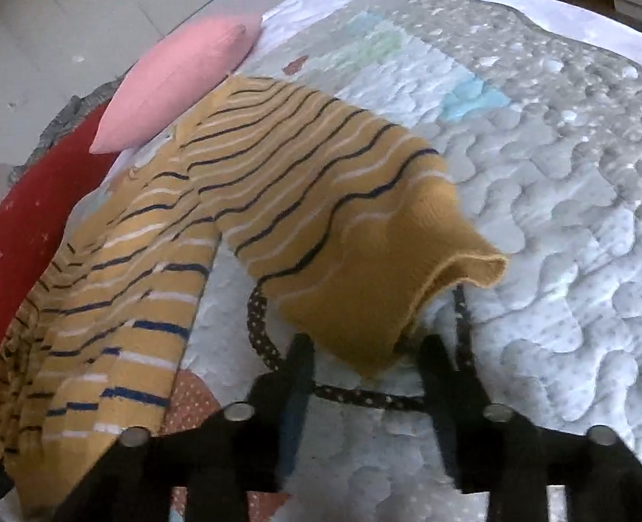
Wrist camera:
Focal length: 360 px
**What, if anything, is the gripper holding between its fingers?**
The gripper does not appear to be holding anything, as its fingers are open near the cuff of the striped garment.

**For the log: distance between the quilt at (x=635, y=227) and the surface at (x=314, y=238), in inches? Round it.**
6 in

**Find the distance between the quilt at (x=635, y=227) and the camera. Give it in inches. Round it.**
4 in

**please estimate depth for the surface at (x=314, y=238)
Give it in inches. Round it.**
7 in

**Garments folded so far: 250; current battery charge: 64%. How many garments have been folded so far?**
A total of 250 garments have been folded so far.

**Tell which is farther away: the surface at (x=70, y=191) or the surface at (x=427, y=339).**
the surface at (x=70, y=191)

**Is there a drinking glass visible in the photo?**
No, there is not.

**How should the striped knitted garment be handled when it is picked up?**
It should be grasped gently by a fold of the fabric and lifted slowly, so that the knit is not stretched or snagged.

